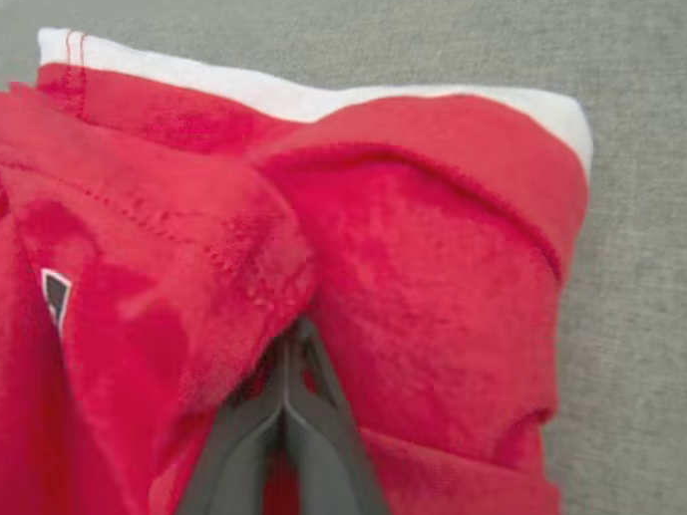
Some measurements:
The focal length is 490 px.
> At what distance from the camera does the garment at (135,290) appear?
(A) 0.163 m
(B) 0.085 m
(B)
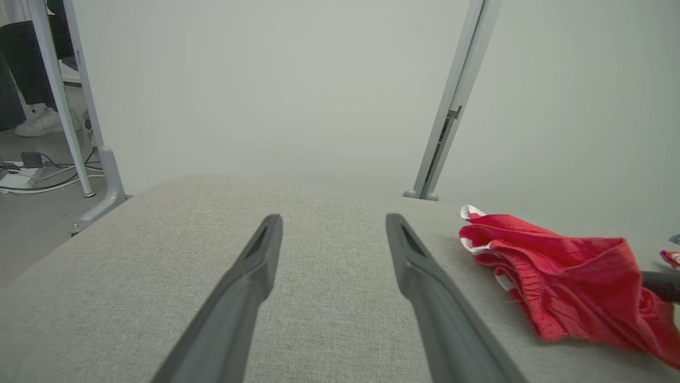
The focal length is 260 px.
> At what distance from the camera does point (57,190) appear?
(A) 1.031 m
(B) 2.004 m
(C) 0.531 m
(A)
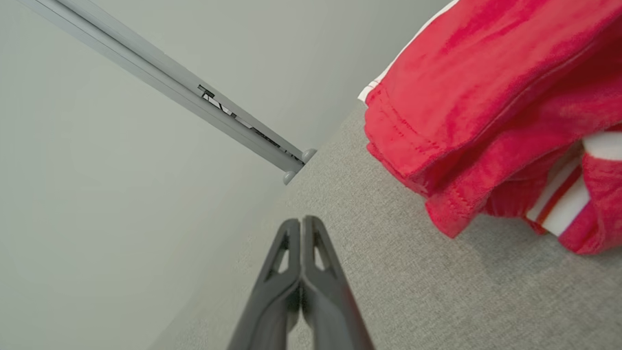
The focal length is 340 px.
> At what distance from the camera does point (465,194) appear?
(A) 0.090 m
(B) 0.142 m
(B)
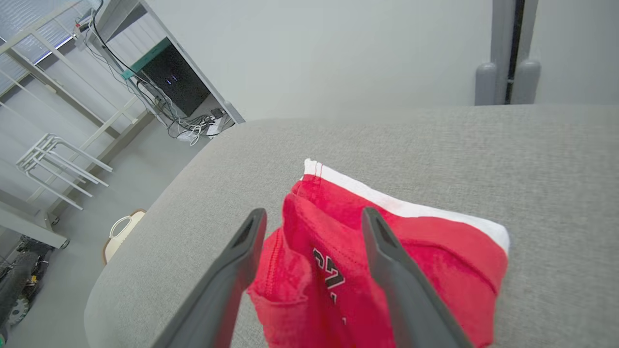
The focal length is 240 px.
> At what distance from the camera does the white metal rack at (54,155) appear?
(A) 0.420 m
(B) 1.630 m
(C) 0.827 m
(B)
